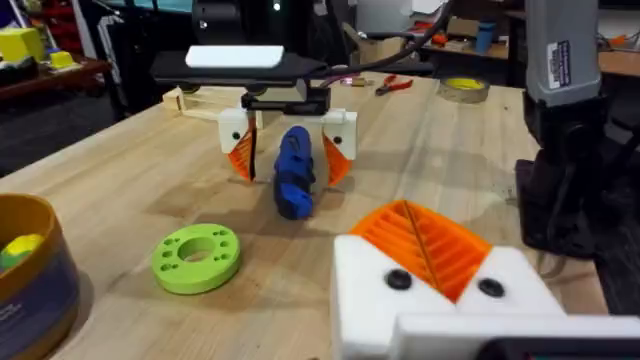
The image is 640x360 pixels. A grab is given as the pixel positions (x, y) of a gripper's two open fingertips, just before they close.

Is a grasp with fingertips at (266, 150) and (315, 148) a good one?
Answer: No

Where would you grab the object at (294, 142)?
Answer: [[267, 176], [318, 174]]

